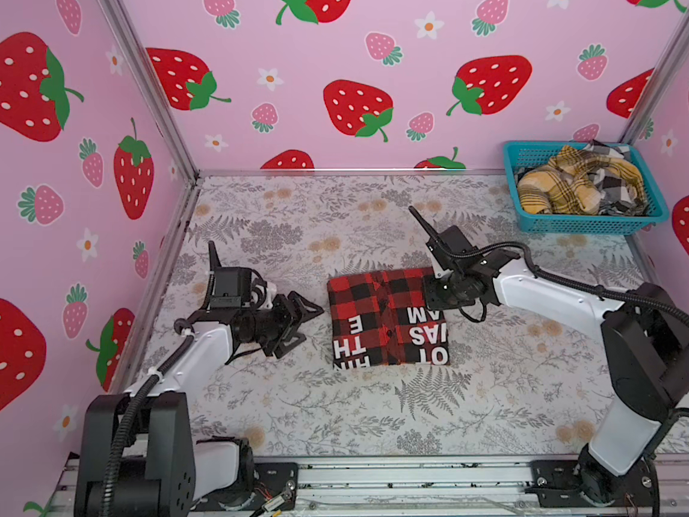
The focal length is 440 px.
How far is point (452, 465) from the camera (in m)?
0.783
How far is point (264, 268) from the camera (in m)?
1.042
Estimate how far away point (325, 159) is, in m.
1.243
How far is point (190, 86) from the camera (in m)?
1.062
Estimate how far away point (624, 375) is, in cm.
48.9
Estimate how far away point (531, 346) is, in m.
0.917
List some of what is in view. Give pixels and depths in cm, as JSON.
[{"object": "yellow plaid shirt", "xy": [573, 183], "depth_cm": 107.6}, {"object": "teal plastic basket", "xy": [519, 154], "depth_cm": 118.0}, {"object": "aluminium rail frame", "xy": [479, 501], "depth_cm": 74.2}]
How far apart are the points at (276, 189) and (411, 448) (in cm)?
72.4
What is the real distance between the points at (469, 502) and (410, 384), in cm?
21.7
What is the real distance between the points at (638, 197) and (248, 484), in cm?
102.1
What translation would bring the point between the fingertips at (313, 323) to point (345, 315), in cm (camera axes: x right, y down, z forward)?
6.1, -0.5, 4.8
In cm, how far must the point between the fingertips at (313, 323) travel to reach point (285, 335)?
9.7
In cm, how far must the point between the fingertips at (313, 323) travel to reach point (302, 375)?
10.7
